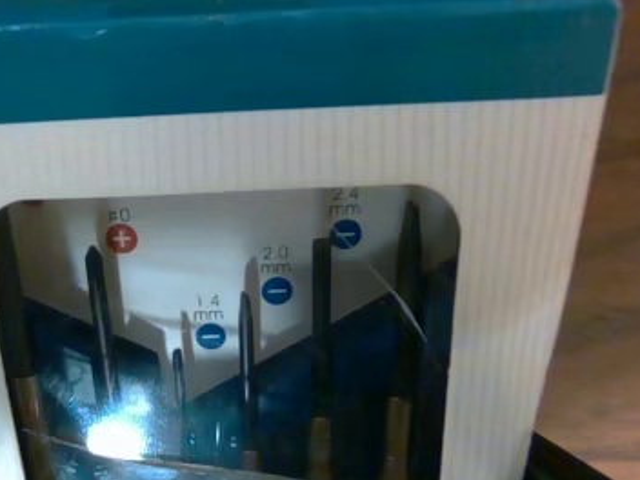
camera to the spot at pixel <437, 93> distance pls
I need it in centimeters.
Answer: approx. 5.9 cm
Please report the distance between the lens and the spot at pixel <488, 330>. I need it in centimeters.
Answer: approx. 7.0 cm
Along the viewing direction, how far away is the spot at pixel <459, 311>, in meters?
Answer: approx. 0.069 m
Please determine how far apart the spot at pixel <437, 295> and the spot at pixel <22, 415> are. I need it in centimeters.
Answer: approx. 5.2 cm
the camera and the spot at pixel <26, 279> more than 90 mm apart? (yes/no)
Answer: no
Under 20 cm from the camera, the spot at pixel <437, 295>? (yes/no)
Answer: yes
